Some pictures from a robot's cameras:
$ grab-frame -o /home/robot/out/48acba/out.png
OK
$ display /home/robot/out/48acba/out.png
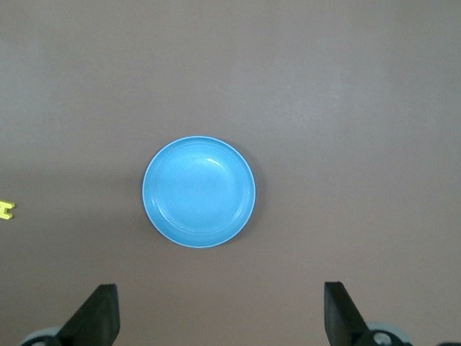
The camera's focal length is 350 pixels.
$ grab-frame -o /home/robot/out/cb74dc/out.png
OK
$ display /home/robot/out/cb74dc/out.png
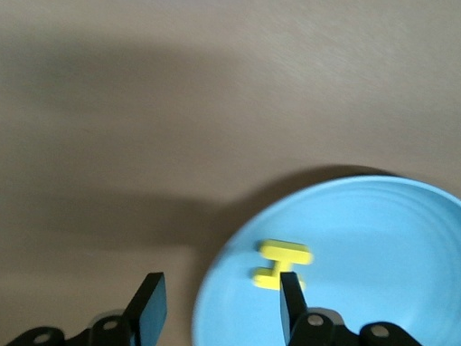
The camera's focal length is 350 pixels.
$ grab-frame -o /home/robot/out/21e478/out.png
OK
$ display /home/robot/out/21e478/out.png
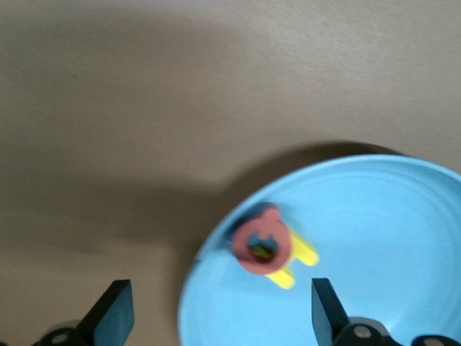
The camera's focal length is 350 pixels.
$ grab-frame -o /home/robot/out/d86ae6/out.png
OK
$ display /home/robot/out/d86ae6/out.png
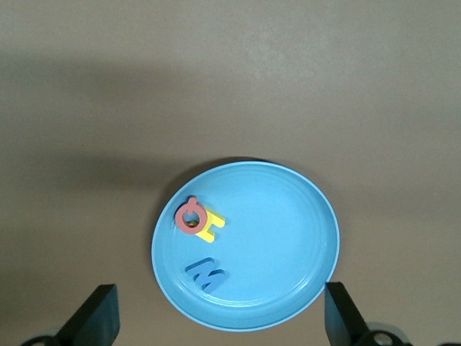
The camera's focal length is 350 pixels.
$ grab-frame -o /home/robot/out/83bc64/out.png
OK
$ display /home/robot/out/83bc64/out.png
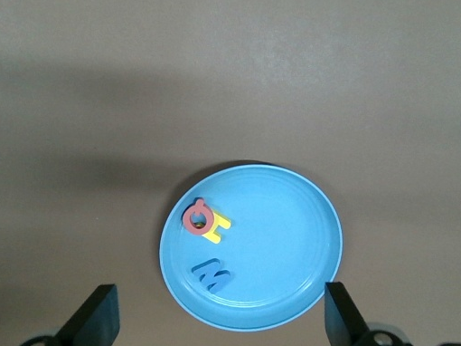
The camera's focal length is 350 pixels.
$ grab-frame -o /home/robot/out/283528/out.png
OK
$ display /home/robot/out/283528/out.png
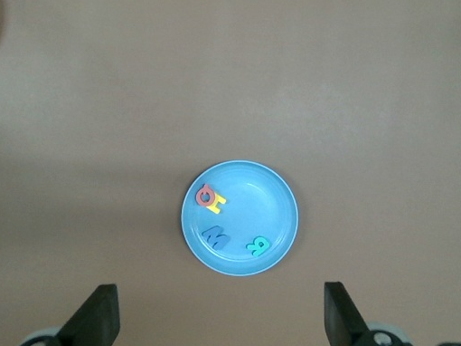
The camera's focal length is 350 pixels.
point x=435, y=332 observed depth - 62 centimeters
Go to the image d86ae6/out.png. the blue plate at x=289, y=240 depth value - 39 centimeters
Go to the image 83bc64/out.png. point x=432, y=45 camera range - 35 centimeters
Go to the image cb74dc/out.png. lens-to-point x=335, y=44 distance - 19 centimeters
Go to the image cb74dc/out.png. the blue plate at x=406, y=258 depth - 23 centimeters
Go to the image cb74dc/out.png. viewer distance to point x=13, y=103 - 19 centimeters
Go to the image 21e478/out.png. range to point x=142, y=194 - 19 centimeters
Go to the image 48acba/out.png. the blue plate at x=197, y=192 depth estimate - 64 centimeters
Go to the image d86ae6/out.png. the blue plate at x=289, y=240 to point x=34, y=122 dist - 29 centimeters
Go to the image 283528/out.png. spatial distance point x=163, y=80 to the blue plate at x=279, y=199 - 29 centimeters
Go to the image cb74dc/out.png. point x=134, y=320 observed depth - 12 centimeters
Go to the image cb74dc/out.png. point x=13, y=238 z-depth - 21 centimeters
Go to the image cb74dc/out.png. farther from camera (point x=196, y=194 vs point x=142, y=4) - point x=196, y=194
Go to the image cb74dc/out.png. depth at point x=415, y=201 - 21 centimeters
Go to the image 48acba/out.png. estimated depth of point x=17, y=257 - 67 centimeters
